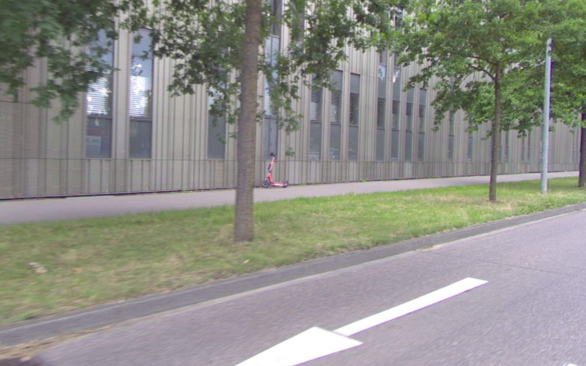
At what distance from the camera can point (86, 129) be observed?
12.3 meters

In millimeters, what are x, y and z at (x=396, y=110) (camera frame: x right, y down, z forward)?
(4905, -3435, 24570)

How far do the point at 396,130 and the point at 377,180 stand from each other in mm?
2983

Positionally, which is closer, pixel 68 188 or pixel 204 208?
pixel 204 208

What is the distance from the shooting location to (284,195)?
49.1 ft

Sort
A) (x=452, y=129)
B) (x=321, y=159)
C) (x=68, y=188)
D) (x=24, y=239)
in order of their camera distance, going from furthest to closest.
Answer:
(x=452, y=129) → (x=321, y=159) → (x=68, y=188) → (x=24, y=239)

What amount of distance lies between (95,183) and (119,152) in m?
1.07

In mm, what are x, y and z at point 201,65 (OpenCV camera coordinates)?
(-2129, -2629, 11100)

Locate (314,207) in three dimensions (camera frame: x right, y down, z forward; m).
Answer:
(0.48, 0.55, 12.06)

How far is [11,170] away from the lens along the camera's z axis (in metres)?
10.9

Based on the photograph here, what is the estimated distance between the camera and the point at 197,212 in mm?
10443

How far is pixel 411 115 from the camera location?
25588 mm

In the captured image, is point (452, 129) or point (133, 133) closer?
point (133, 133)

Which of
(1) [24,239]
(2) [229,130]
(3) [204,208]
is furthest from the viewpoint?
(2) [229,130]

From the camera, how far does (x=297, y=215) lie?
10.9m

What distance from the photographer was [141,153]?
44.8 feet

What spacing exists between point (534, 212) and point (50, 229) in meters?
11.3

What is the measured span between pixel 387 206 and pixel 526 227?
115 inches

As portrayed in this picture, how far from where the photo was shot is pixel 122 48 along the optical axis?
12956 millimetres

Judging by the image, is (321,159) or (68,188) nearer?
(68,188)

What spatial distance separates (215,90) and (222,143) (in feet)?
16.2

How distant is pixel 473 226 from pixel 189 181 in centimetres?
821

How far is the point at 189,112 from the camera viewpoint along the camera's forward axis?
48.8 ft
